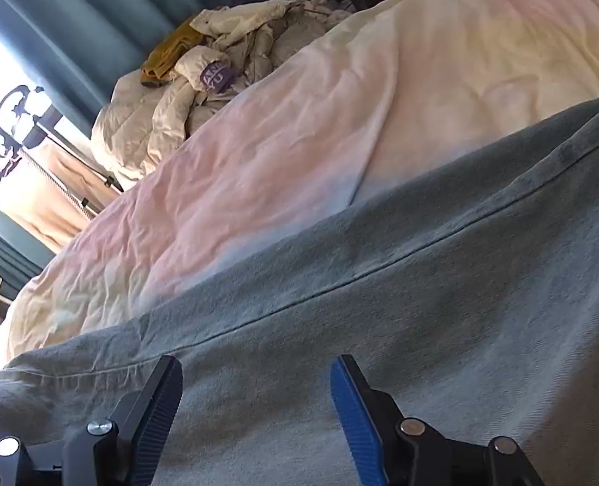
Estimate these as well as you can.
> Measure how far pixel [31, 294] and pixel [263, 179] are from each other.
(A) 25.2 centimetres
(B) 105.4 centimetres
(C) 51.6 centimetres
(C)
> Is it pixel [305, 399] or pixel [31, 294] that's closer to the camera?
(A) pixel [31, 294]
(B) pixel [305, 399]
(B)
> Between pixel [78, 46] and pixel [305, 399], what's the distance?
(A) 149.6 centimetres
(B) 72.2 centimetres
(A)
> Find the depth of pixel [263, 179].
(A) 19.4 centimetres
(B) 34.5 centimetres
(B)
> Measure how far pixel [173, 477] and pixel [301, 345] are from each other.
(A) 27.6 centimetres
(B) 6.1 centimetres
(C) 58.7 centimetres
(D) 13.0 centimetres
(D)
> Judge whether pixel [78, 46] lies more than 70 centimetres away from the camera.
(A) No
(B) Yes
(B)
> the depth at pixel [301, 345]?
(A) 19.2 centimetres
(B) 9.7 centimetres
(A)
